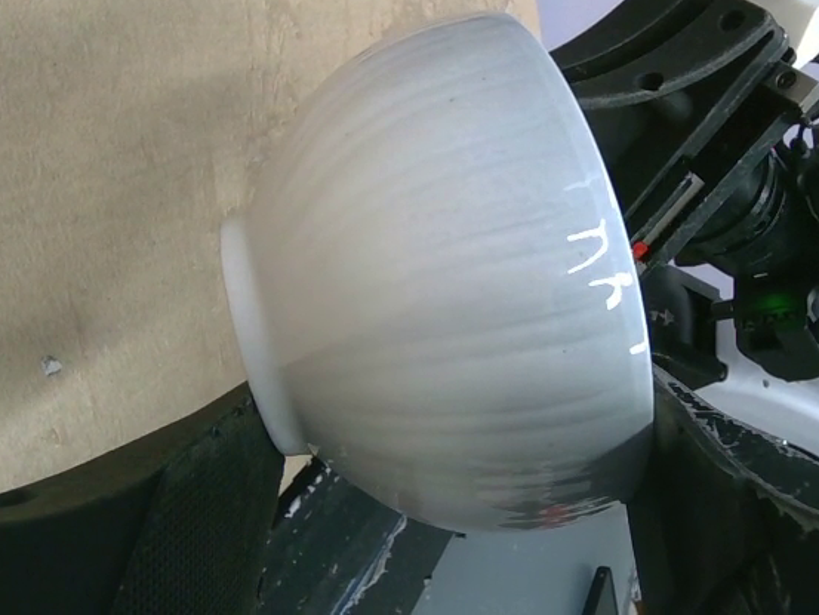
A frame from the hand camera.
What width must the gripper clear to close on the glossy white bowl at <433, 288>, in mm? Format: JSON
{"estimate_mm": 68}
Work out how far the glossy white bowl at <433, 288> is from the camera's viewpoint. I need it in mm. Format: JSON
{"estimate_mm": 97}
